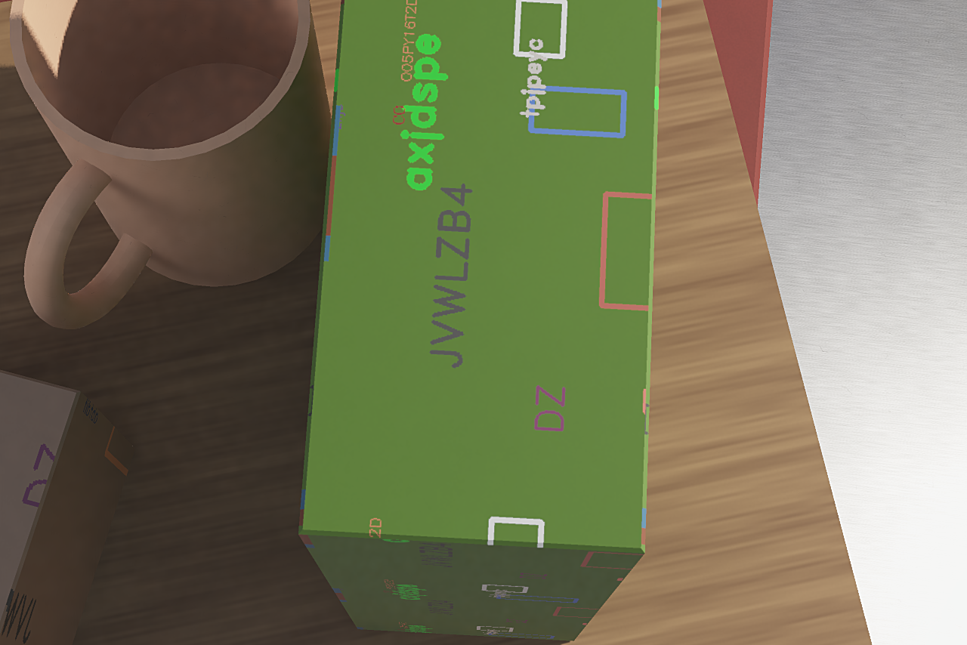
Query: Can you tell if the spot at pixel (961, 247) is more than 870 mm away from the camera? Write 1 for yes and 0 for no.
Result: 1
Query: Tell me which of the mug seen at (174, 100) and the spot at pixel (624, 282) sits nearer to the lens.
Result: The nearer one is the spot at pixel (624, 282).
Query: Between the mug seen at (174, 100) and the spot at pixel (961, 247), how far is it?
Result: Looks like 917 mm.
